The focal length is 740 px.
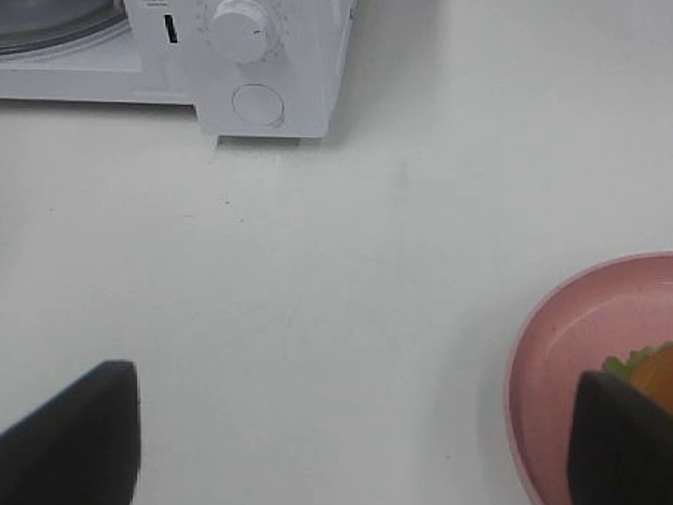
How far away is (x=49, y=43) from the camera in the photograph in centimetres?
51.8

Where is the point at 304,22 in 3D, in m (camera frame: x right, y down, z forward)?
(-0.019, -0.141, 0.450)

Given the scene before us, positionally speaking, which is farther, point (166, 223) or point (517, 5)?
point (517, 5)

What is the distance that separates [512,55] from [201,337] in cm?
32.8

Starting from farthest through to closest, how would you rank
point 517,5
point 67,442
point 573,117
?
point 517,5 → point 573,117 → point 67,442

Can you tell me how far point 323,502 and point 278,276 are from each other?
0.471ft

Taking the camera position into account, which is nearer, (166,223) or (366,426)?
(366,426)

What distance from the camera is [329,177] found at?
0.510 m

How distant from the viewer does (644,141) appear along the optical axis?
49.7 cm

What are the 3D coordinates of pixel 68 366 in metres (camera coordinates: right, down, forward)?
(-0.147, 0.063, 0.418)

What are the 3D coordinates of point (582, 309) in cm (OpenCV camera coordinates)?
(13.4, 3.1, 40.1)

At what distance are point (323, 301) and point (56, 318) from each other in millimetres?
156

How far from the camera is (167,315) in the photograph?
444mm

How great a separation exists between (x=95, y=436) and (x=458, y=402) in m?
0.307

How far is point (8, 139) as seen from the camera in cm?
54.8

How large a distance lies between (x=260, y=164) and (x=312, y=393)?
0.613 feet

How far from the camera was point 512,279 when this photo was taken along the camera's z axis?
0.435m

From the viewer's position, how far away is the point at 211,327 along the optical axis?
438 millimetres

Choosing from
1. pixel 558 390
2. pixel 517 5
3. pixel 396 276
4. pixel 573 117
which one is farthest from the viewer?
pixel 517 5

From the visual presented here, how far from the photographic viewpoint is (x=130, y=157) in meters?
0.532

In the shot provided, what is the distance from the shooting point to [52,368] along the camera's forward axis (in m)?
0.419

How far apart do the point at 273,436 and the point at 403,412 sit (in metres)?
0.069

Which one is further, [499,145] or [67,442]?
[499,145]
